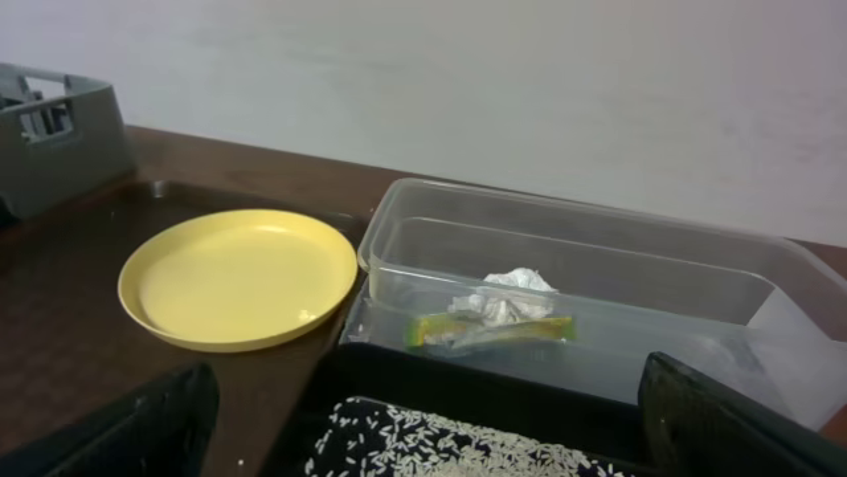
### If I wanted my jaws lined up with the pale yellow plate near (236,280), how far would I slide sideways? In m, please. Leave out the unit. Use signs: + is right.
-0.159

### Where along the depth axis is the brown tray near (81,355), counting from the camera? In m, please. Leave out the unit.
0.289

### Estimate how far from the lens the pale yellow plate is. In m, please. Leave out the unit.
0.367

### how far left or right do the fingers have to go to be in line with the brown tray
In m, please. Leave out the unit. Positive means right.
-0.231

